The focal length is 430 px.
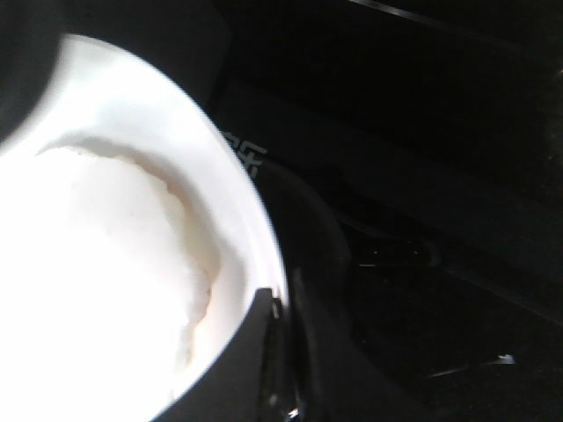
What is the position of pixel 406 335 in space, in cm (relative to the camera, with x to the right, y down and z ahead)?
(5.3, 5.6, 18.1)

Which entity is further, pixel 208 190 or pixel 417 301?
pixel 417 301

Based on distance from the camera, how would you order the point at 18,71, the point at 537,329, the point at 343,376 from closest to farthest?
the point at 343,376 → the point at 18,71 → the point at 537,329

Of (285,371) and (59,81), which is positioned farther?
(59,81)

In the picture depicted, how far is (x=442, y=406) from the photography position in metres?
0.174

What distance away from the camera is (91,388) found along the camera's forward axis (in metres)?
0.141

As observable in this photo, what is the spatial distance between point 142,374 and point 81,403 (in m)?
0.025

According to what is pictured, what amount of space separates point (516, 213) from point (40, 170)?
178 millimetres

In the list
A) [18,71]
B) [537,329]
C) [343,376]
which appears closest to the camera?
[343,376]

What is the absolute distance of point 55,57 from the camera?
12.6 centimetres

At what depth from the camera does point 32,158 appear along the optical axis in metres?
0.142

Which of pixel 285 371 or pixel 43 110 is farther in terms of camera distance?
pixel 43 110

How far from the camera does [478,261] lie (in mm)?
178

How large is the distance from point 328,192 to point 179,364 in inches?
3.84

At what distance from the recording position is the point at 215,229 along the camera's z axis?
0.131 metres

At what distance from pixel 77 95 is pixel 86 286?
6.0 centimetres

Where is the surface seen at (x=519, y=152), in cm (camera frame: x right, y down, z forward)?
(9.9, -2.0, 17.9)

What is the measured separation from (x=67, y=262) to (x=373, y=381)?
0.356 ft

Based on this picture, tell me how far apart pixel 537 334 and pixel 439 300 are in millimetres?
37

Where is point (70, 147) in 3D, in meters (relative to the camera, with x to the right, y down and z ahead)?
(-0.066, -0.017, 0.139)

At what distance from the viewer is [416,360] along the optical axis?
17.9cm

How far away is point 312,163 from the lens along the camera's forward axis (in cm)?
19.8

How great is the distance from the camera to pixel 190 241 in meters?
0.133
